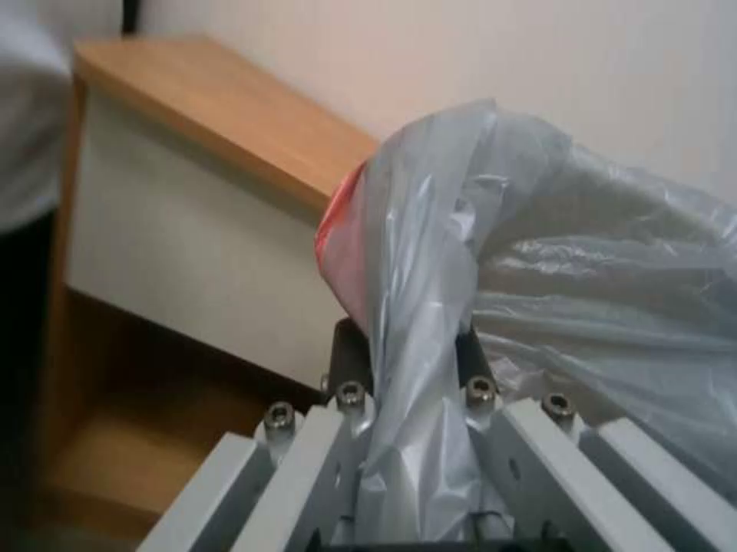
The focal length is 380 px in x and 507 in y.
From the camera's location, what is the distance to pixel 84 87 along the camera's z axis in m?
0.286

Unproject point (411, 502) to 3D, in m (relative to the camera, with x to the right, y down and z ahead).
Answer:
(0.010, 0.040, 0.089)

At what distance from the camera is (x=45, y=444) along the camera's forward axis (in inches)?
16.45

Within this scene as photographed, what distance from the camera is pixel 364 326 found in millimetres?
125

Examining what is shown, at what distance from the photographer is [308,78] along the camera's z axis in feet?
1.934

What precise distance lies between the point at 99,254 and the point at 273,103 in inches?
9.09

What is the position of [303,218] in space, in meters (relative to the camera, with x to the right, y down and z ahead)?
(-0.058, -0.041, 0.341)

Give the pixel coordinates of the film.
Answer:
(430,306)

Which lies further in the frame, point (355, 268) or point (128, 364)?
point (128, 364)

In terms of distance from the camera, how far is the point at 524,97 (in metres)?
0.634

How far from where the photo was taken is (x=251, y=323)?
0.372 metres

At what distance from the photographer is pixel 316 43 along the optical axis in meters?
0.571

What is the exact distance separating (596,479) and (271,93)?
50.3 centimetres

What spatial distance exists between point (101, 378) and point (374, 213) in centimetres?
55.5

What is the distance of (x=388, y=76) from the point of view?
1.965ft

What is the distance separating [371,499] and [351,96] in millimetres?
577

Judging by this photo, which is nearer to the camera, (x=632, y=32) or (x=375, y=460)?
(x=375, y=460)

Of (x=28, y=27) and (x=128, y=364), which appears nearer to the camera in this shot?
(x=28, y=27)
